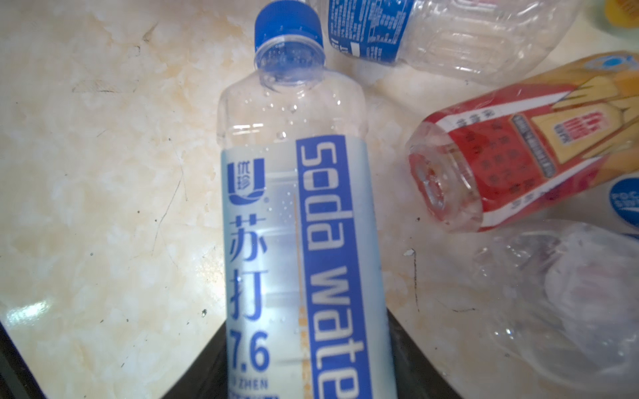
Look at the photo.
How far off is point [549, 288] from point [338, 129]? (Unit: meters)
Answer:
0.104 meters
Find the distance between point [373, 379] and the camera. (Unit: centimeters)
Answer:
6.0 centimeters
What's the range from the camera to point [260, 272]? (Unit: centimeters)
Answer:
6.4 centimeters
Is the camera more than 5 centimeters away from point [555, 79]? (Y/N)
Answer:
Y
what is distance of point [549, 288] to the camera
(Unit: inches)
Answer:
3.5 inches
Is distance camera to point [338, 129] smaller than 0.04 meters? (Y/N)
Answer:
N
